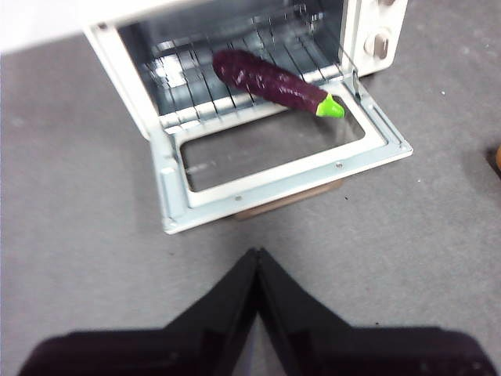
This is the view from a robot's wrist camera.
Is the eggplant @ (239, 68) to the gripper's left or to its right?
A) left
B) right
A
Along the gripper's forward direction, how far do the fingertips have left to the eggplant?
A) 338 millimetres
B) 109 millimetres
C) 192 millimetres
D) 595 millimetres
A
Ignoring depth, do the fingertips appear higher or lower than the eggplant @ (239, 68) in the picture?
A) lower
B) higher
A
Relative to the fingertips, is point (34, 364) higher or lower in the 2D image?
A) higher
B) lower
B
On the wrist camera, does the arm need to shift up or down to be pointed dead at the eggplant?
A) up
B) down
A
